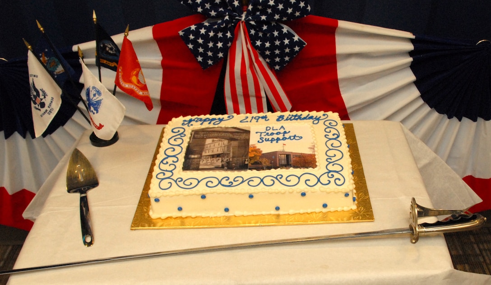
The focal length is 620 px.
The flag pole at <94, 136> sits 1.5 metres from the camera.
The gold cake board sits 1.3 metres from the camera.
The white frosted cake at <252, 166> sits 1.3 metres from the camera.
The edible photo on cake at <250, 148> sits 1.4 metres from the camera.
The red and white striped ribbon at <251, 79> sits 1.7 metres from the camera.
